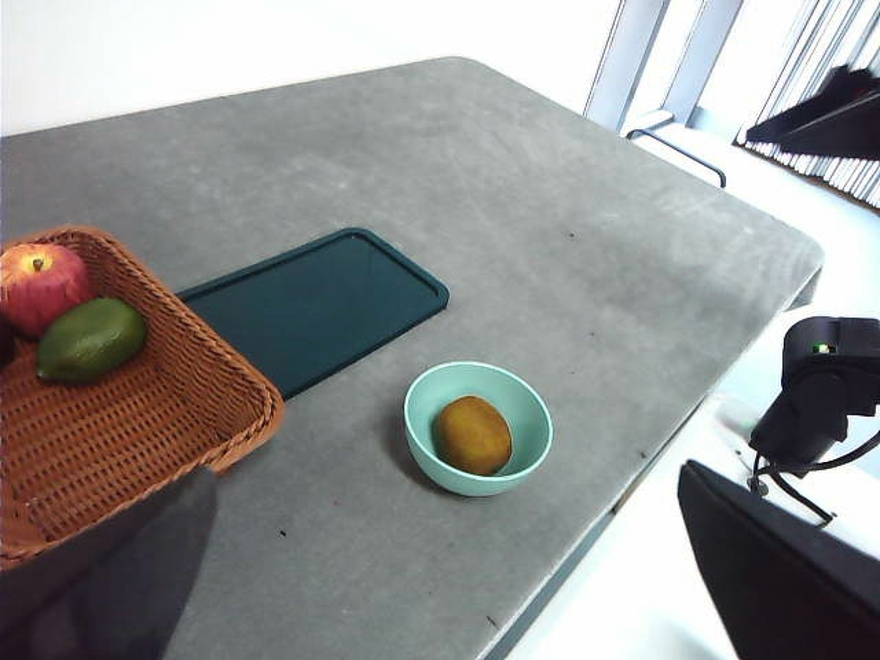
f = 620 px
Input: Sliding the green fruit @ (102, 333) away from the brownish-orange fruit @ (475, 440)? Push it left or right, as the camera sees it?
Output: left
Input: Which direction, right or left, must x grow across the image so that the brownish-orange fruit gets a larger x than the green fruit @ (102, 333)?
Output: right
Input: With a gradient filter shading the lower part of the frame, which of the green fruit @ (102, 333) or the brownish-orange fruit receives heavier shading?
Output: the brownish-orange fruit
